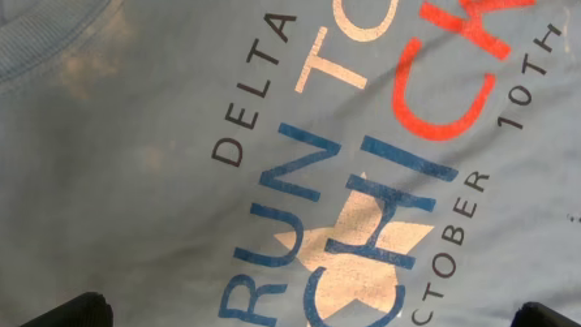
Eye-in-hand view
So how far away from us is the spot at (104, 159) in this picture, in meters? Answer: roughly 0.194m
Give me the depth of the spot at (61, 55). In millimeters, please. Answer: roughly 181mm
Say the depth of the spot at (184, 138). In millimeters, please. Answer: roughly 197mm
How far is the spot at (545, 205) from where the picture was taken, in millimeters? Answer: roughly 239mm
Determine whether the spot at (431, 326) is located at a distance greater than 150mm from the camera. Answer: yes
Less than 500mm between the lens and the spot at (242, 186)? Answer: yes
